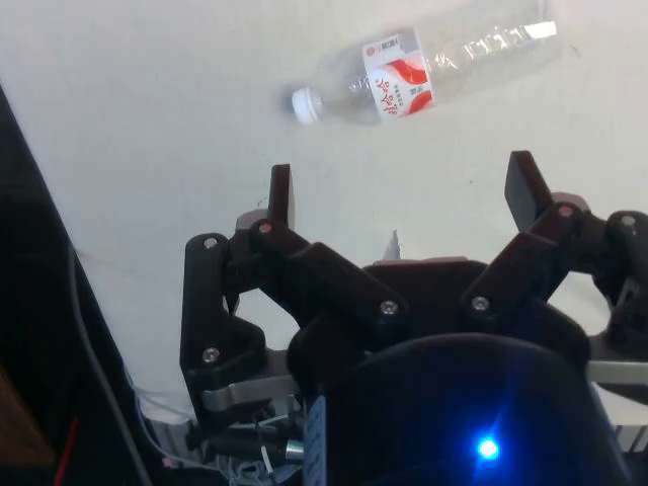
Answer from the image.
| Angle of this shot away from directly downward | 42° |
